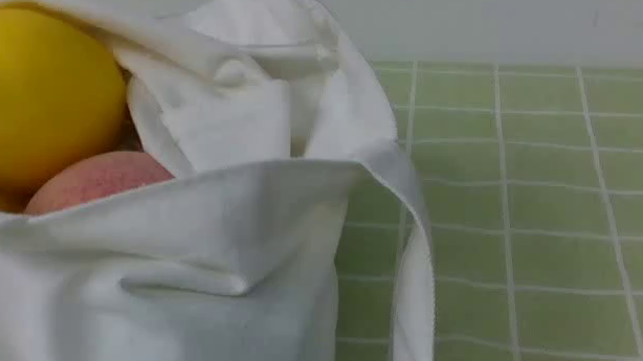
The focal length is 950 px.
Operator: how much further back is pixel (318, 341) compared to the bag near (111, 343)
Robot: 0.038 metres
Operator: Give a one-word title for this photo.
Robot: Fruit
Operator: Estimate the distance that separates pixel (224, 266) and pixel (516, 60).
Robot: 0.379 metres
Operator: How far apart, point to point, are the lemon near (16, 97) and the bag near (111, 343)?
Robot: 0.117 metres
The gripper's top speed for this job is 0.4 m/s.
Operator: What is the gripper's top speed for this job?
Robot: 0.4 m/s
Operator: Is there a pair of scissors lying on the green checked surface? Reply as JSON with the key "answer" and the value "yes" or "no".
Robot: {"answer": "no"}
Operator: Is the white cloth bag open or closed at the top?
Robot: The white cloth bag is open at the top.
